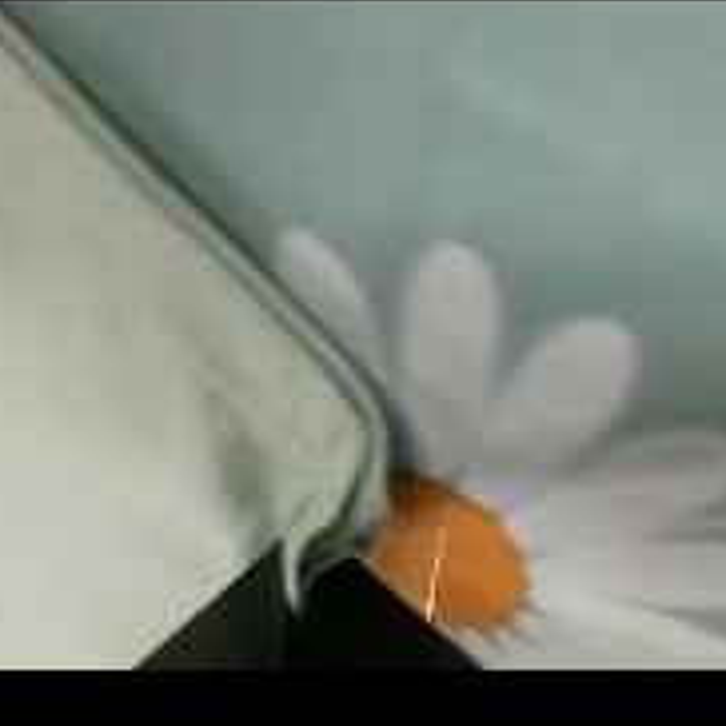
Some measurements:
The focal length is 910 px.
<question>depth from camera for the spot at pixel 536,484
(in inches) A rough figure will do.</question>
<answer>5 inches</answer>
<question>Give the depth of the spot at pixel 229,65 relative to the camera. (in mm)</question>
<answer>113 millimeters</answer>
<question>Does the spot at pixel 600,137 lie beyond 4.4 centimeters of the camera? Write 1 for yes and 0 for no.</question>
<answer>1</answer>
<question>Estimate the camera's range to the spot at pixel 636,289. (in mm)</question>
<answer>111 millimeters</answer>
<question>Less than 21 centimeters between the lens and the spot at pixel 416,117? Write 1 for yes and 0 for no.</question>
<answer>1</answer>
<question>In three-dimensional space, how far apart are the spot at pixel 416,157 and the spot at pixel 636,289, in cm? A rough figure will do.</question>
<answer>3 centimeters</answer>
